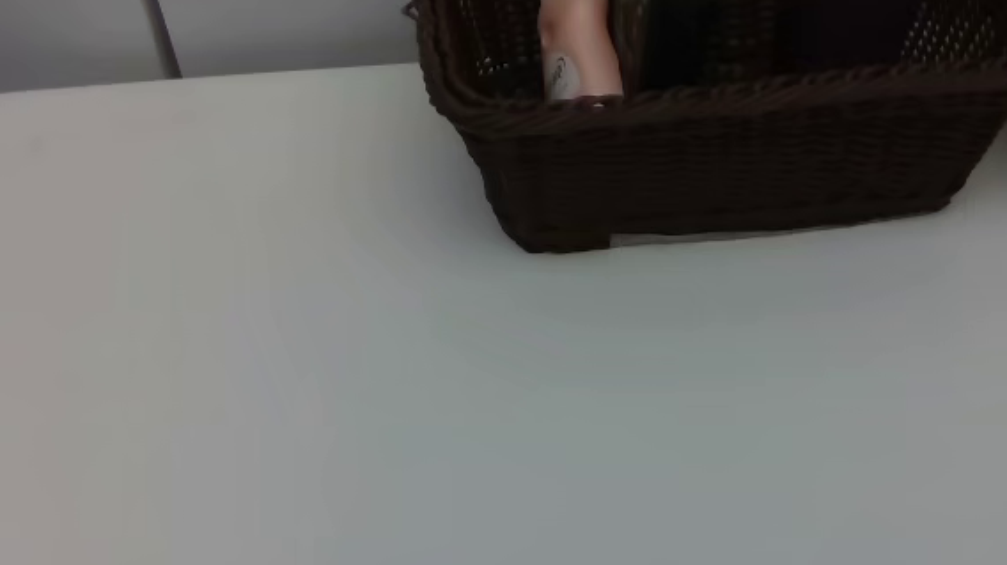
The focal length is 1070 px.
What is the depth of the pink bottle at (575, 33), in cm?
55.1
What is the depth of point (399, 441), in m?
0.466
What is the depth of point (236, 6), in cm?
62.5
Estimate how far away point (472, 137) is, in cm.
47.3
